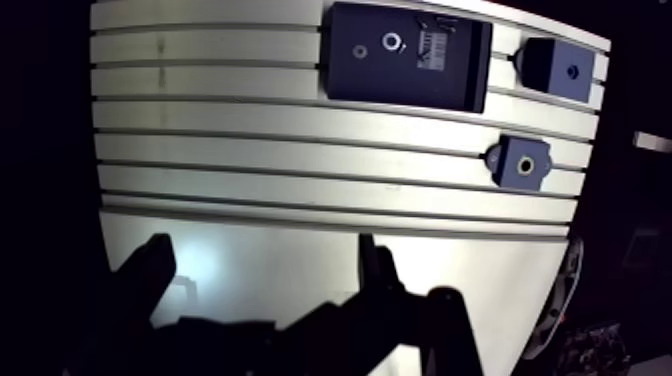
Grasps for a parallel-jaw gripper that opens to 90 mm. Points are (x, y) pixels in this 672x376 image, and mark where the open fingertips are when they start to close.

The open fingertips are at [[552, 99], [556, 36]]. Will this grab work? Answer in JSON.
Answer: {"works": true}

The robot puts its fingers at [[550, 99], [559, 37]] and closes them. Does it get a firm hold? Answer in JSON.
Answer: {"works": true}

